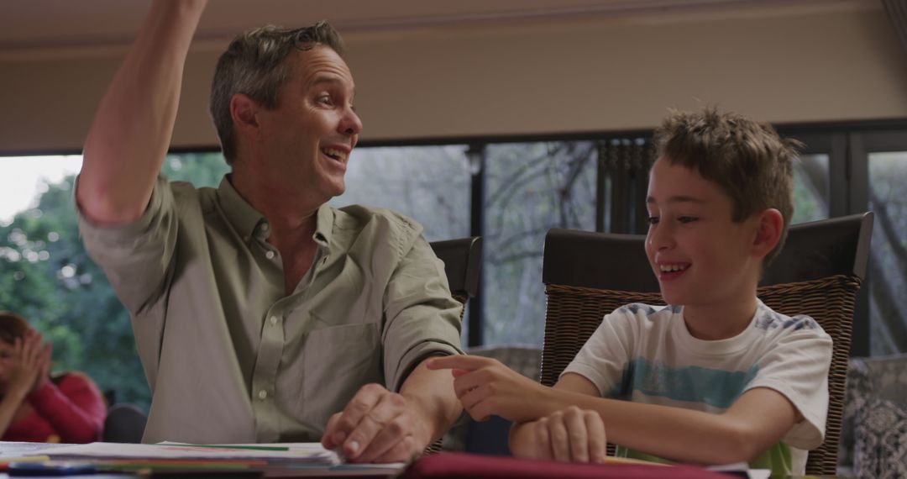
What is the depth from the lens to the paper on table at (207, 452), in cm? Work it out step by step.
Edges: (44, 448), (338, 454)
Real size across the line of sight ≈ 25.7 cm
Size in the image = sqrt((338 - 44)^2 + (454 - 448)^2) = 294 px
Focal length ≈ 890 px
Distance from the camera = focal length * real size / size in the image = 890 * 25.7 / 294 = 77.8 cm
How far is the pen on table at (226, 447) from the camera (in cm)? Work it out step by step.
Edges: (162, 443), (288, 449)
Real size across the line of sight ≈ 11.8 cm
Size in the image = sqrt((288 - 162)^2 + (449 - 443)^2) = 126 px
Distance from the camera = focal length * real size / size in the image = 890 * 11.8 / 126 = 83.3 cm
